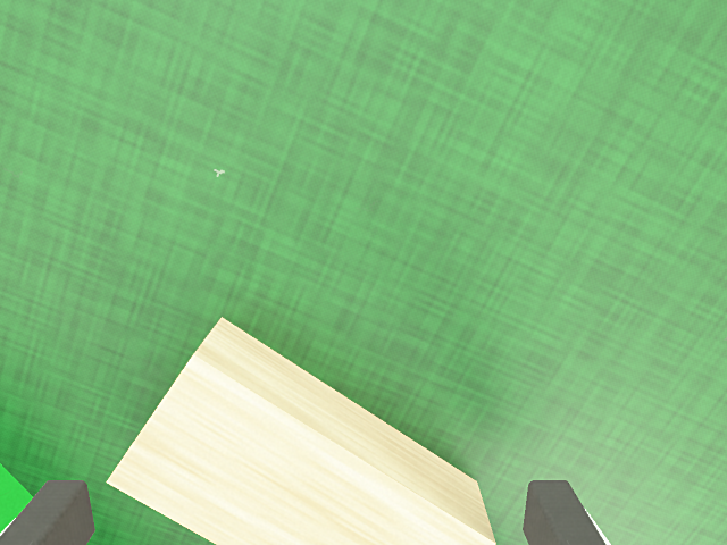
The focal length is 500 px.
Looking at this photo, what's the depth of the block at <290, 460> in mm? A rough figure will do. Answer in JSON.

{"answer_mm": 114}

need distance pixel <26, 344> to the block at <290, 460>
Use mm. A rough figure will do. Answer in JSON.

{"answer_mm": 78}

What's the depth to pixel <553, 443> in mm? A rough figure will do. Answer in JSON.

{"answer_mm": 138}

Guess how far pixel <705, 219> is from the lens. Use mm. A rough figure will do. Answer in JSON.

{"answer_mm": 119}

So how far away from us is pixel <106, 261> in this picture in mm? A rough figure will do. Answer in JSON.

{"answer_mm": 123}

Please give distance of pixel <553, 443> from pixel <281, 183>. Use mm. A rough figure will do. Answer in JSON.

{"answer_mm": 101}

